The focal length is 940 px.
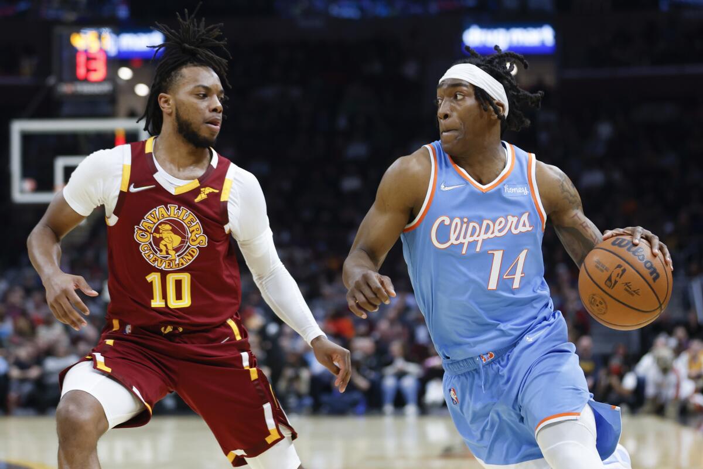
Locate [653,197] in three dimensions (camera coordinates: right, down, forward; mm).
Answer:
(6022, -730, 18797)

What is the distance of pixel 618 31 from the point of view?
810 inches

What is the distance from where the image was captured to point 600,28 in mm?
20953

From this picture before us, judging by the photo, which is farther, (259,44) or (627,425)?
(259,44)

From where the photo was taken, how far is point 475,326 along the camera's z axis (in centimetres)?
401

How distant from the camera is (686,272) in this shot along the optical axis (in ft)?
53.4

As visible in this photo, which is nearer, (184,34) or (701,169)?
(184,34)

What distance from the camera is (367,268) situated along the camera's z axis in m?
3.96

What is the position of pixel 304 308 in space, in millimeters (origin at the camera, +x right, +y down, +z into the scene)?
(-216, 341, 4367)

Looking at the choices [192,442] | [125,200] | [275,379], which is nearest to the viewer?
[125,200]

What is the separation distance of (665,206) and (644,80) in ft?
10.4

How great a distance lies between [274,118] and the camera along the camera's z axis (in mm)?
21328

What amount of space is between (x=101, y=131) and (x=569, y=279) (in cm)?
830

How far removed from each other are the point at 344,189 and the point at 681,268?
7001mm

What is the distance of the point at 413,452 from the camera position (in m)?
9.38

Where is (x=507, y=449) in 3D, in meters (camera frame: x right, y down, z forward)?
(0.65, 0.89, 3.92)

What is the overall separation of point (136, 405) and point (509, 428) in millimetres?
1545

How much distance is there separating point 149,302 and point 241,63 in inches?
713

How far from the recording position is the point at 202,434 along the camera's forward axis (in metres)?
11.3

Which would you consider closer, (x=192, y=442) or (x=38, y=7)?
(x=192, y=442)

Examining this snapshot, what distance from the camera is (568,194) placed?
4.26m

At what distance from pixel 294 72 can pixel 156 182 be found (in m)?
17.7

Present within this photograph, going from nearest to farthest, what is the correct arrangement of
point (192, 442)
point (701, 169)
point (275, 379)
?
1. point (192, 442)
2. point (275, 379)
3. point (701, 169)
